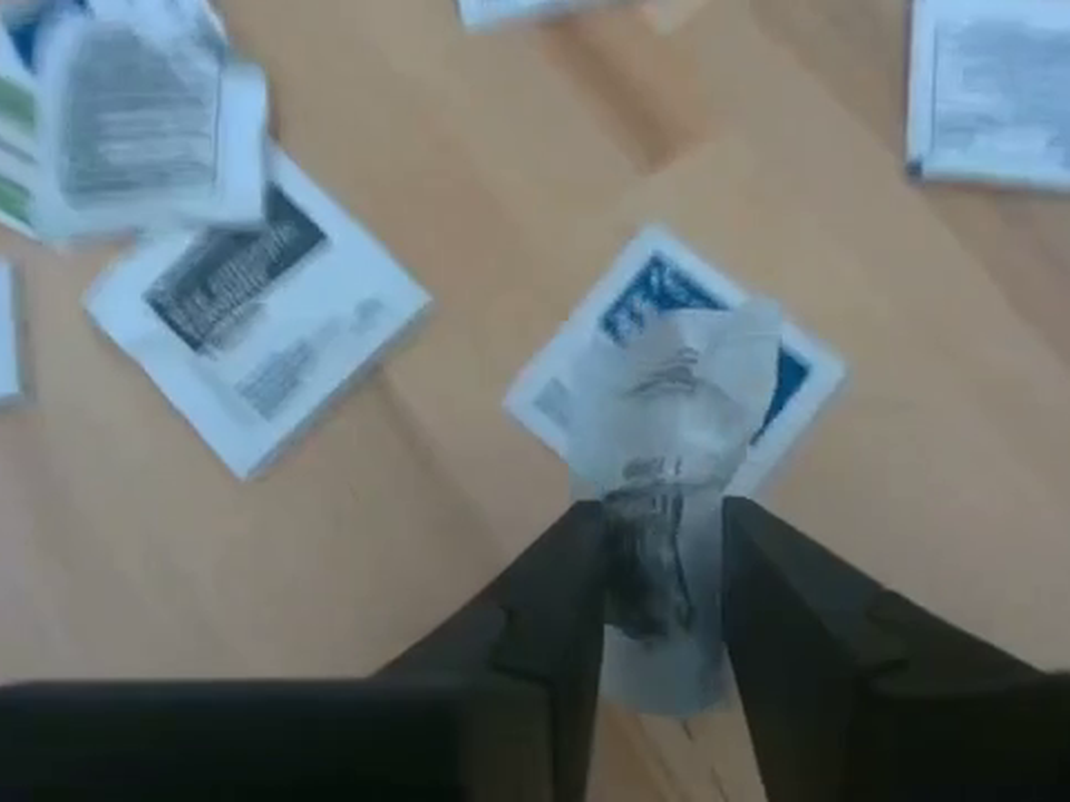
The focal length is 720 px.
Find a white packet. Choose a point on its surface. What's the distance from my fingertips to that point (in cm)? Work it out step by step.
Where the fingertips would meet: pixel (668, 527), depth ~ 10.9 cm
White packet: pixel (676, 390), depth ~ 11.0 cm
Forward = object depth - fingertip depth = 11.0 - 10.9 = 0.1 cm
Right of the fingertips ~ 0.1 cm
Down from the fingertips ~ -2.1 cm
Total distance = sqrt(forward**2 + right**2 + down**2) = sqrt(0.1**2 + 0.1**2 + (-2.1)**2) = 2.1 cm
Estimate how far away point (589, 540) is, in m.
0.09
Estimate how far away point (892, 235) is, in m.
0.15
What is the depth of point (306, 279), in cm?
15.0
